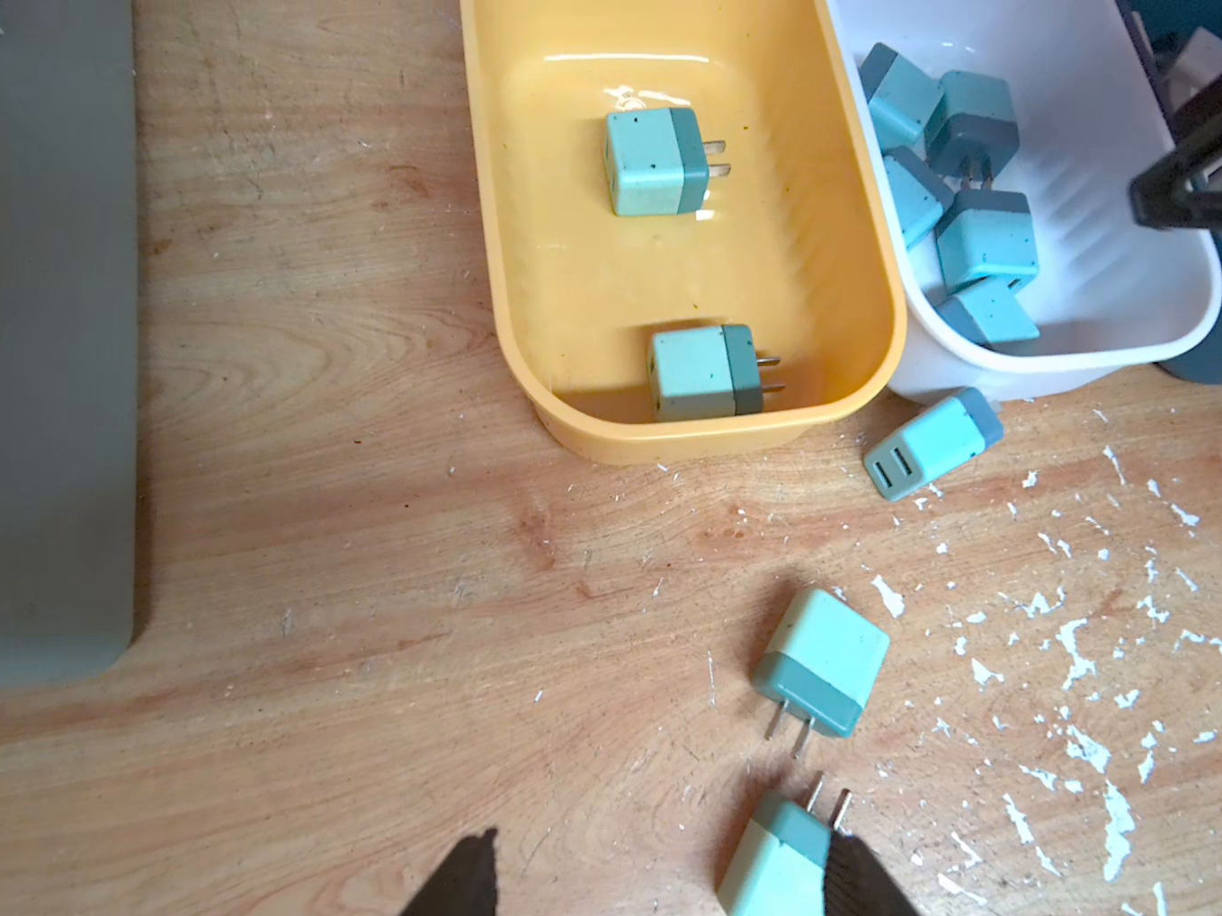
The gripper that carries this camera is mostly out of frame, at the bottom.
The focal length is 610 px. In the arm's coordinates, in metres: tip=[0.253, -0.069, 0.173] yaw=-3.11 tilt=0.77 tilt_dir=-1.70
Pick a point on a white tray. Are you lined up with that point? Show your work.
White tray: at (1105, 280)
Where the gripper would land if it went straight down: (594, 770)
Gap right in the image ≈ 0.265 m
Gap up in the image ≈ 0.230 m
Image right, in the arm's axes = (cos(yaw), sin(yaw)) = (cos(-3.11), sin(-3.11)) = (-1.000, -0.032)
Image up, in the arm's axes = (-sin(yaw), cos(yaw)) = (0.032, -1.000)
Move = gap right × image right + gap up × image up = 0.265 × (-1.000, -0.032) + 0.230 × (0.032, -1.000) = (-0.258, -0.238) m
Goal = tip + move = (0.253, -0.069) + (-0.258, -0.238) = (-0.005, -0.307) m
Distance to move = √((-0.258)² + (-0.238)²) = 0.351 m
Lined up (within 0.02 m)? 0.351 ≥ 0.02, so no
